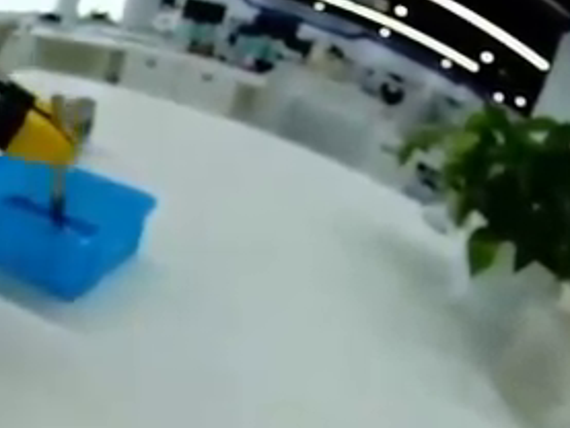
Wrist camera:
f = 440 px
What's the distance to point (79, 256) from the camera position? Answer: The camera is 26.7 cm from point (79, 256).
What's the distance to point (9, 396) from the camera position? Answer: The camera is 18.9 cm from point (9, 396).
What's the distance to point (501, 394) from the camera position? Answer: The camera is 42.9 cm from point (501, 394).
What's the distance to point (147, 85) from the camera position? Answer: The camera is 281.2 cm from point (147, 85).
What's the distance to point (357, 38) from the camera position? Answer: The camera is 518.7 cm from point (357, 38).
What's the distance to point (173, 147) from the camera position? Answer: The camera is 73.2 cm from point (173, 147).
